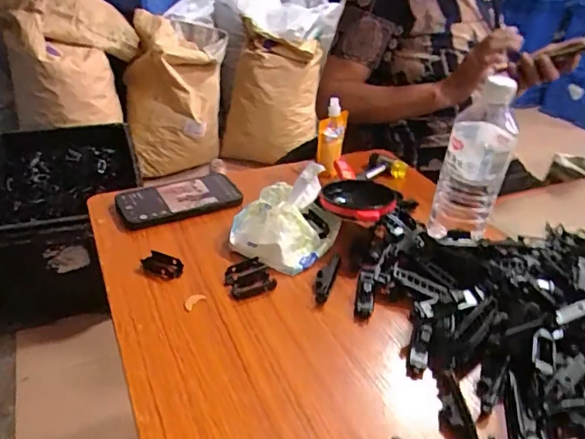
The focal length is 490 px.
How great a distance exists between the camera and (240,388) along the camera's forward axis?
0.43 meters

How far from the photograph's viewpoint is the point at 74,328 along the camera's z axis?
135.5cm

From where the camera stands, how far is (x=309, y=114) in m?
2.17

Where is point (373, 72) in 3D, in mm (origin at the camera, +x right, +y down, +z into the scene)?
(162, -293, 985)

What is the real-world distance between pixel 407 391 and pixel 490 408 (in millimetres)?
69

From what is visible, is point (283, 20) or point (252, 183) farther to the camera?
point (283, 20)

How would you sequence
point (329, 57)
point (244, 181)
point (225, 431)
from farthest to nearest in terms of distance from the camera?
1. point (329, 57)
2. point (244, 181)
3. point (225, 431)

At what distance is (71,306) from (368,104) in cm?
122.8

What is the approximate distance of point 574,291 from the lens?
1.652 feet

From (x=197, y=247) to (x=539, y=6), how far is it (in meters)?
2.50

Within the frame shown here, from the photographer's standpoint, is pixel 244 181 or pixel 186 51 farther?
pixel 186 51

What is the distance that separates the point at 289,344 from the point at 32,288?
148.1cm

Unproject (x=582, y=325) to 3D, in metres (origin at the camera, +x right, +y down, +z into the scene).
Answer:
(0.269, 0.099, 0.459)

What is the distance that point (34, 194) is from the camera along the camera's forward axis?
1.53m

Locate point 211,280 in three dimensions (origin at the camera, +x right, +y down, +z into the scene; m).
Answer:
(-0.090, 0.068, 0.545)

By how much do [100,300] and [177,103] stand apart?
2.803 feet

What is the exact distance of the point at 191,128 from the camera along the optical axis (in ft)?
6.69

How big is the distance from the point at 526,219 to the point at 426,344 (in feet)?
1.19

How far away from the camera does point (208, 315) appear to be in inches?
19.98

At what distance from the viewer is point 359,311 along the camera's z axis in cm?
51.8

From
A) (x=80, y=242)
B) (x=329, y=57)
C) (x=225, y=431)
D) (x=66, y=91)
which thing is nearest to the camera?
(x=225, y=431)

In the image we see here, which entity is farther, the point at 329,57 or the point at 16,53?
the point at 16,53

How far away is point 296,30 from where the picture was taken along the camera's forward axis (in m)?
2.13
